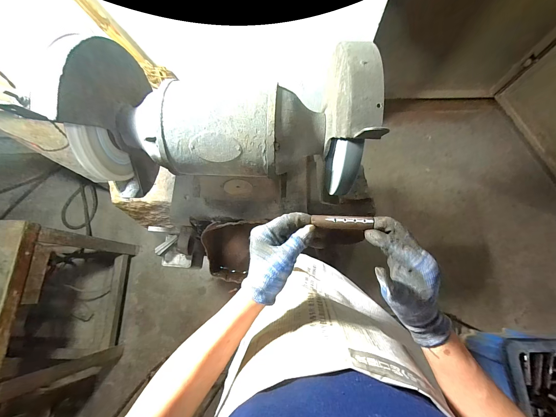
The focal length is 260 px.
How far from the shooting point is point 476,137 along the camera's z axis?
1.453 metres

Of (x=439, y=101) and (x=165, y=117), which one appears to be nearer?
(x=165, y=117)

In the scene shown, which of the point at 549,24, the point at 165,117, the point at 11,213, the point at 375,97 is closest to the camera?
the point at 375,97

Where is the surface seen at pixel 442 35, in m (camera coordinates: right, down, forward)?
(0.831, -0.875, 1.310)

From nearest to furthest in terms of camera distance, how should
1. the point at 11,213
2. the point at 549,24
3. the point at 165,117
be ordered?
the point at 165,117
the point at 549,24
the point at 11,213

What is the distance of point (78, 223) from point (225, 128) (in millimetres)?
1616

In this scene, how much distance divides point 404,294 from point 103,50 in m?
0.560

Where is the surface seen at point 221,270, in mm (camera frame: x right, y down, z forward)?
(-157, 175, 728)

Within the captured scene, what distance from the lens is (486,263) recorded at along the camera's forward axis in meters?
1.313

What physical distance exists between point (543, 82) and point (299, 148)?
1.619m

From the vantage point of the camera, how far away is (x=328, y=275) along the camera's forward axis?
1.999 feet

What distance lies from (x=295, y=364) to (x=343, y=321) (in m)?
0.101

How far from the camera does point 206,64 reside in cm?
106.2

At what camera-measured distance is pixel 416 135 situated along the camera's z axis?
1530 millimetres

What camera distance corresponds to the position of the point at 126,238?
140.9cm

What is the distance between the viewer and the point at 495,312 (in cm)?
127.2

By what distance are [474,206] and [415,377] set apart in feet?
4.702

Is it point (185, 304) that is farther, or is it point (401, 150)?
point (401, 150)

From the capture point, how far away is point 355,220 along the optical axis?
0.326 meters

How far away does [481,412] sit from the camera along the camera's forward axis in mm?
281

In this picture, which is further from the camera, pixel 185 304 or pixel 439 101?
pixel 439 101

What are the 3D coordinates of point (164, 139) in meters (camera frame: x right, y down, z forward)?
(-0.174, -0.107, 0.400)

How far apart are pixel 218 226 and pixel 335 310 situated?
0.356 m
